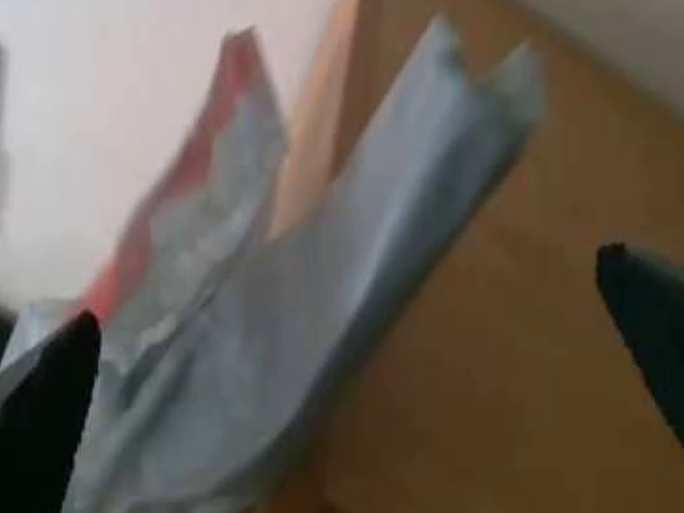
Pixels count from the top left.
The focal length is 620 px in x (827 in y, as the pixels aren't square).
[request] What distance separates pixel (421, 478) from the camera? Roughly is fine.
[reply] About 17 cm.
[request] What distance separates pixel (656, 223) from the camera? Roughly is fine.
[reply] About 34 cm.
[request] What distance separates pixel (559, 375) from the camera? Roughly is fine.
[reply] About 23 cm.
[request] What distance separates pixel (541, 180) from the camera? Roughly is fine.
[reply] About 30 cm.
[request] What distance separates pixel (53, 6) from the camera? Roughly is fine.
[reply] About 46 cm.
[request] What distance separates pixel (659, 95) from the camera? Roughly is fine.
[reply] About 45 cm.
